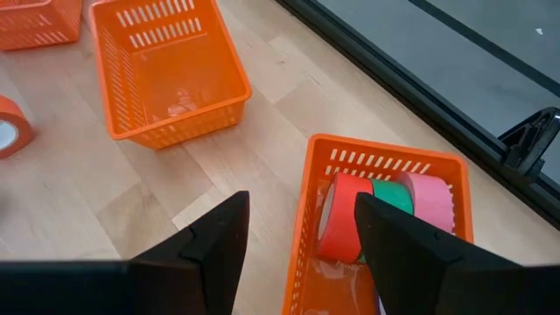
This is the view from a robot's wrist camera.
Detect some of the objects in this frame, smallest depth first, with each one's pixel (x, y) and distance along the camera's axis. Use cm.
1. red tape roll: [338, 236], 18.4 cm
2. pink tape roll: [432, 199], 18.5 cm
3. orange plastic basket: [314, 285], 22.1 cm
4. orange plastic basket: [171, 72], 30.2 cm

